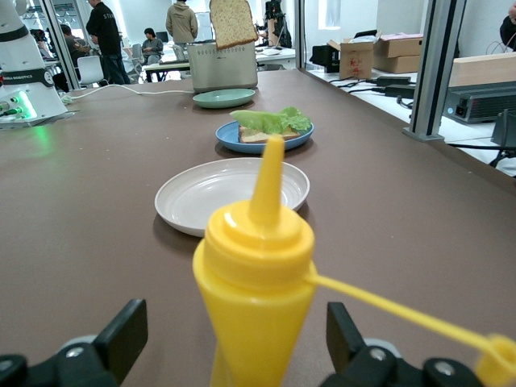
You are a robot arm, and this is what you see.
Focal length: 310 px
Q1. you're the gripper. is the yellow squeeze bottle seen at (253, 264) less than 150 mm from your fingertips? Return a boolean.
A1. true

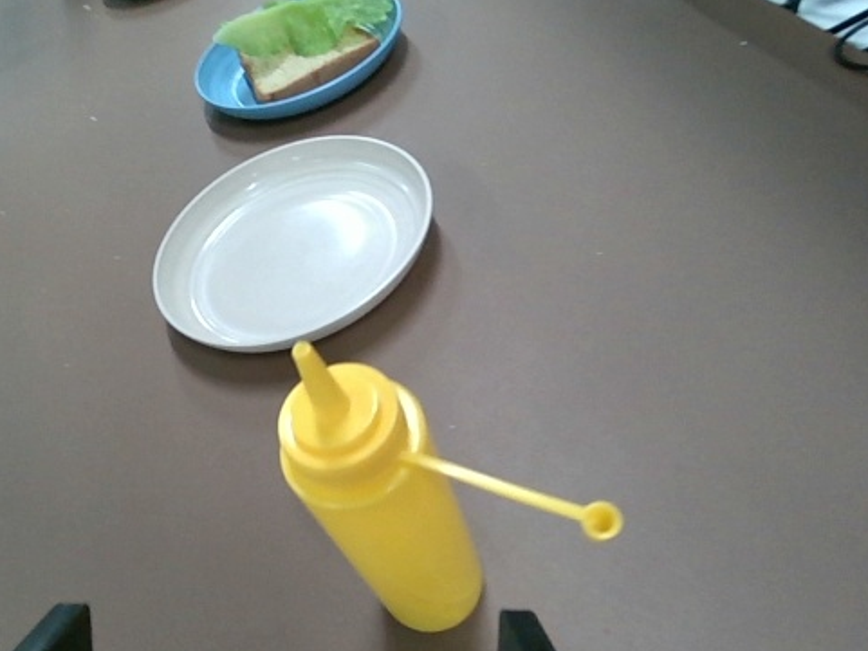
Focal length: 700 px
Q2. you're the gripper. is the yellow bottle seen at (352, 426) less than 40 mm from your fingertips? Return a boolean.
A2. false

